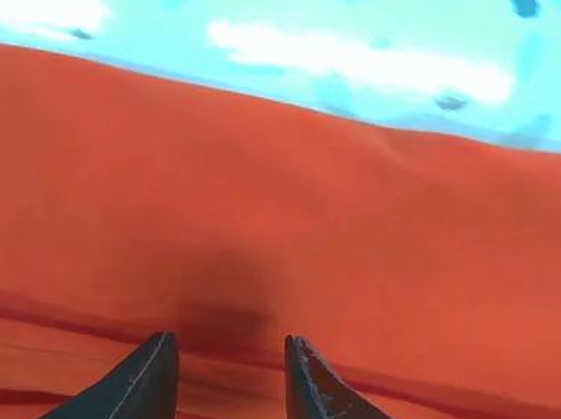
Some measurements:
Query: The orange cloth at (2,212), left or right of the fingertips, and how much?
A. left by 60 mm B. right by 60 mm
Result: A
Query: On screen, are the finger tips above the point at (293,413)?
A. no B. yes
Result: B
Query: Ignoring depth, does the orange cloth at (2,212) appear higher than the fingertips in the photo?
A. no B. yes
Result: B
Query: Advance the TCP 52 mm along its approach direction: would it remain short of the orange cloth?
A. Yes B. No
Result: B
